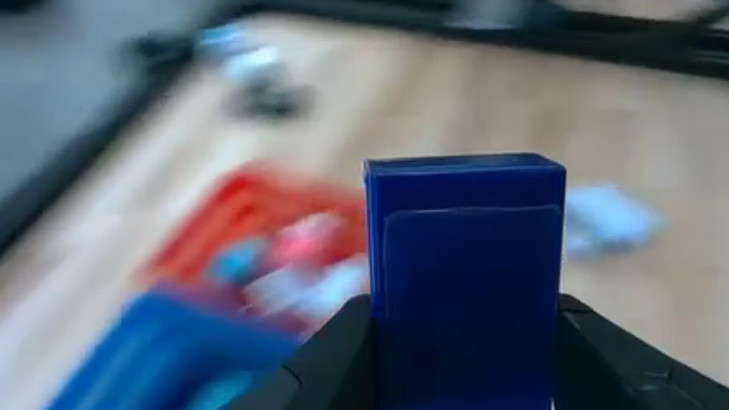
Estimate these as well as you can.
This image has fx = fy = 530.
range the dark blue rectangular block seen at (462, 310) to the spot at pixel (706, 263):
15.5 inches.
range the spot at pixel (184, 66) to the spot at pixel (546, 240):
23.7 inches.
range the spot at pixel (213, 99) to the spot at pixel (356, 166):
7.6 inches.
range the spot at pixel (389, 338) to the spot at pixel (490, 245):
1.0 inches.
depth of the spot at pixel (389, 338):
3.7 inches.
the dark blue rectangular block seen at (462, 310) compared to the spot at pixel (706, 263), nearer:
The dark blue rectangular block seen at (462, 310).
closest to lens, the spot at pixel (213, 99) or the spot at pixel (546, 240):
The spot at pixel (546, 240).
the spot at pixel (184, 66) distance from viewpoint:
24.5 inches.
